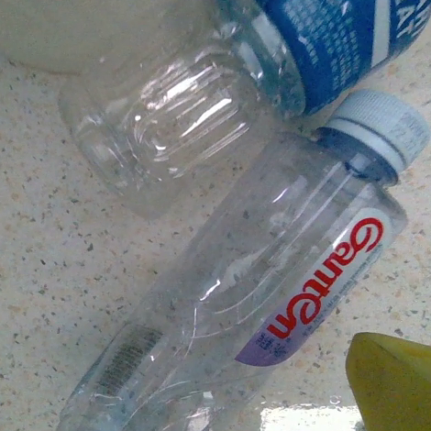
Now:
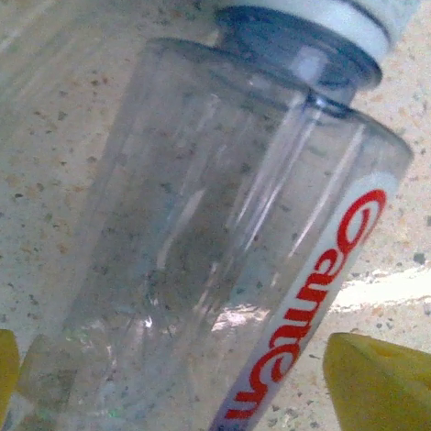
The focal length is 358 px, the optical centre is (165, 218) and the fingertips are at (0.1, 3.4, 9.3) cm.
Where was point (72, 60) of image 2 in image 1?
[234, 145]
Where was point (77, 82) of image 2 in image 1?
[225, 168]
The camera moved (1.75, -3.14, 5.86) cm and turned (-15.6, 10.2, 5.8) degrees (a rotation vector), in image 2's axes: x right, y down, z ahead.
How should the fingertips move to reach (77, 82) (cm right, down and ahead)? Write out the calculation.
In image 1: (225, 168)
Lens distortion: small
Corrected for the turn = (225, 168) rotated by (15.6, -10.2, -5.8) degrees = (152, 60)
Disparity in x = 152 - 77 = 75 px
Pixels from centre = 152 - 165 = -13 px
Depth = (focal length × move right - pixels from centre × move ahead) / disparity = (358 × 1.75 - (-13) × 5.86) / 75 = (626.5 - (-76.18)) / 75 = 702.68 / 75 = 9.4 cm
Right of the camera = (x - centre x) × depth / focal length = (77 - 165) × 9.4 / 358 = -2.3 cm
Down from the camera = (y - centre y) × depth / focal length = (82 - 218) × 9.4 / 358 = -3.6 cm
From the fingertips = (right, down, depth) - fingertips = (-2.3, -3.6, 9.4) - (0.1, 3.4, 9.3) = (-2.4, -7.0, 0.1) cm
Would the fingertips close on that exact spot? no
